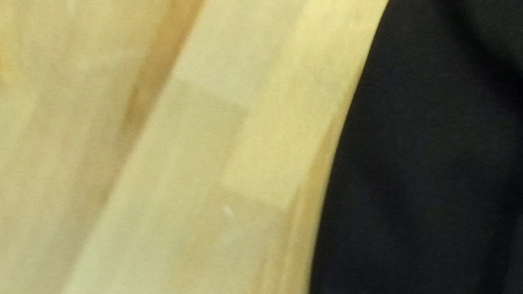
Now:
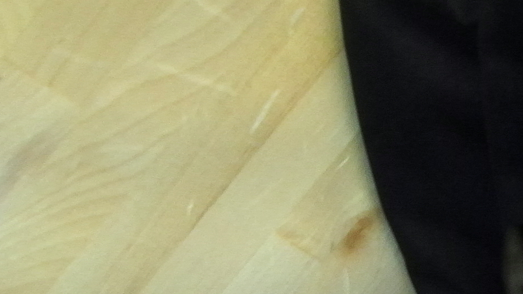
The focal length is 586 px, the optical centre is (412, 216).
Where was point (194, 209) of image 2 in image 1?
out of view
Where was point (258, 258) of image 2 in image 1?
out of view
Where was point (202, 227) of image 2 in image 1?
out of view
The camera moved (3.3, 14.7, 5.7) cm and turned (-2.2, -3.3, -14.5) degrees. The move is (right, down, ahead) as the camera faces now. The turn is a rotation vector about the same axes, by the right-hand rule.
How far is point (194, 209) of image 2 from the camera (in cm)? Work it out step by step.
Match in image 1: out of view, so can't triangulate
Depth ≈ 23.5 cm
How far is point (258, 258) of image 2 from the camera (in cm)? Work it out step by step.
Match in image 1: out of view, so can't triangulate
Depth ≈ 25.5 cm
